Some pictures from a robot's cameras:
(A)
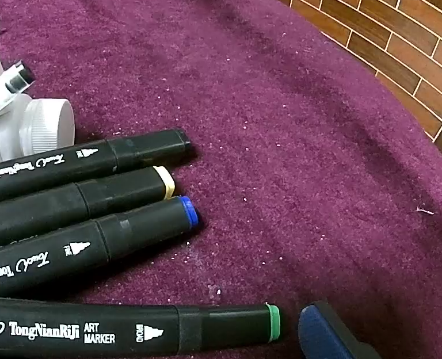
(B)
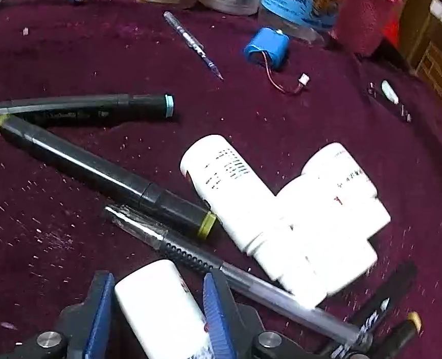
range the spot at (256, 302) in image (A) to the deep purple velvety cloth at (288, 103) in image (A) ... 11.2 cm
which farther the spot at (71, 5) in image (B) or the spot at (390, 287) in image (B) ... The spot at (71, 5) in image (B)
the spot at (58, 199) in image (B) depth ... 14.9 cm
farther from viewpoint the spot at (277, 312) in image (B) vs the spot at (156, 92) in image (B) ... The spot at (156, 92) in image (B)
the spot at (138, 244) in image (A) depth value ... 11.2 cm
